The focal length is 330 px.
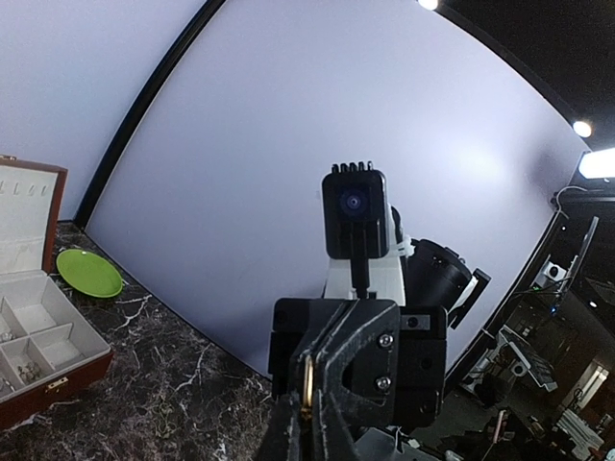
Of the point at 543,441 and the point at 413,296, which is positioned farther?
the point at 543,441

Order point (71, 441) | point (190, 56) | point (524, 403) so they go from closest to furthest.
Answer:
point (71, 441), point (190, 56), point (524, 403)

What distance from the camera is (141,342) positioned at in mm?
530

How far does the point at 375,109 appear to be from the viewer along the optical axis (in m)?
0.680

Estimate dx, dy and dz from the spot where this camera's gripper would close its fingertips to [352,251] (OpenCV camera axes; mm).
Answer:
(27, -43, 91)

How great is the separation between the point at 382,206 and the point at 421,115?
59.3 centimetres

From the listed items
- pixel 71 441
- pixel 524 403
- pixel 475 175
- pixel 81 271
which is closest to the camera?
pixel 71 441

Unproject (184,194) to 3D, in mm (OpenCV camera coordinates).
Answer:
(-271, -88, 748)

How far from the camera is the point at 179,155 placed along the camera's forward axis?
0.744 meters

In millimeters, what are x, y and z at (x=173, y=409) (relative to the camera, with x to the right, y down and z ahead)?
(-196, 277, 437)

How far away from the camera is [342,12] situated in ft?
2.195

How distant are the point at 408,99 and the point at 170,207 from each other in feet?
2.000

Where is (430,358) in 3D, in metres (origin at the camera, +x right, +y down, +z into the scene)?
(0.071, 0.069, 0.160)

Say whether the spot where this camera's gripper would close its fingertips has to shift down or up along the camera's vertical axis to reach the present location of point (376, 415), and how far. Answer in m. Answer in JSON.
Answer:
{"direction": "down", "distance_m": 0.030}

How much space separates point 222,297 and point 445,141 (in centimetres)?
62.3

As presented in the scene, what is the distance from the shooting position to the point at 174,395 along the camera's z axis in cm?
46.7

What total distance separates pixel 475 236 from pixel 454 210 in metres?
0.079

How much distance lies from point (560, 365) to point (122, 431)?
16.641ft

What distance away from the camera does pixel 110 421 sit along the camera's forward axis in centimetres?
34.1

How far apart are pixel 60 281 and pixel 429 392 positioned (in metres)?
0.621

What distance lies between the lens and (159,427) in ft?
1.270

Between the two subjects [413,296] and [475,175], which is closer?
[413,296]

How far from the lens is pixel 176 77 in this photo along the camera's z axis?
2.403ft

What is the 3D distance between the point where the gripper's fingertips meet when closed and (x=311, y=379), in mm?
9

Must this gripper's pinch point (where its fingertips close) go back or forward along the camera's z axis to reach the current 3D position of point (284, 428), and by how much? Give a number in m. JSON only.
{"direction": "back", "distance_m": 0.022}

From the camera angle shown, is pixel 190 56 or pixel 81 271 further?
pixel 190 56

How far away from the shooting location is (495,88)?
63.8 cm
